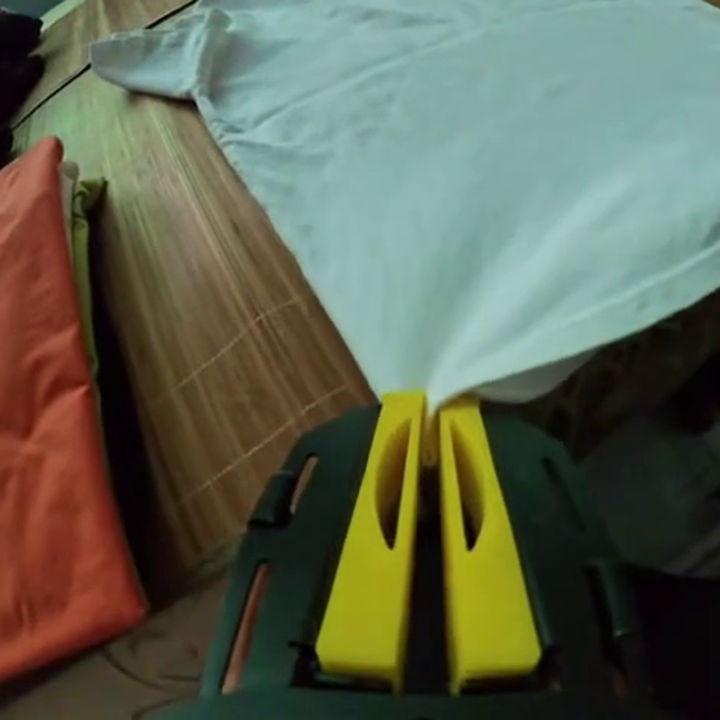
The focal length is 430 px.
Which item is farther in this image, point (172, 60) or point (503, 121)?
point (172, 60)

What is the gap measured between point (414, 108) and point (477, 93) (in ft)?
0.221

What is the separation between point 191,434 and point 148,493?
0.200 feet

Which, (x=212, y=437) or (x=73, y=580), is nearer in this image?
(x=73, y=580)

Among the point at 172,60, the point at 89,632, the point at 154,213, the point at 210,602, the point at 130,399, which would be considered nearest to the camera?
the point at 89,632

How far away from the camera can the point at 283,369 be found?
1.052 feet

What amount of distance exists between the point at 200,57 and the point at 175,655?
0.703 m

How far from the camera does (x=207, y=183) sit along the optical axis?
1.406 feet

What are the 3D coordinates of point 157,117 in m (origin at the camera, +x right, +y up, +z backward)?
(-0.286, 0.335, -0.518)

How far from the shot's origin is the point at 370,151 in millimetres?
391

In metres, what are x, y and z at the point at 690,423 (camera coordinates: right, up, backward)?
(0.823, -0.144, -0.860)

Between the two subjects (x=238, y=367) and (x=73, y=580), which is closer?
(x=73, y=580)

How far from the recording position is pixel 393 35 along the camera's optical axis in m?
0.482

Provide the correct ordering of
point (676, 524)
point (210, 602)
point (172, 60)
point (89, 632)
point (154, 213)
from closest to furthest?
point (89, 632) < point (210, 602) < point (154, 213) < point (172, 60) < point (676, 524)

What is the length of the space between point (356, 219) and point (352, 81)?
0.226m

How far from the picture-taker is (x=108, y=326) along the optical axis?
0.392m

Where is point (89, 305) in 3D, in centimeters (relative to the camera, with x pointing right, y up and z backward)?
(-25.2, 5.5, -36.0)

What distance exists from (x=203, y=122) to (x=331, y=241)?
294 mm

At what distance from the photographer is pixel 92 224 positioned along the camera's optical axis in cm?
46.6

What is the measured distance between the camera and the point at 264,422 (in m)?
0.309

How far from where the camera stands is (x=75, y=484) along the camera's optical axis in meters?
0.253

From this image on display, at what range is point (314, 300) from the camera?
1.117 feet

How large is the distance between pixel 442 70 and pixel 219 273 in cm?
33.0
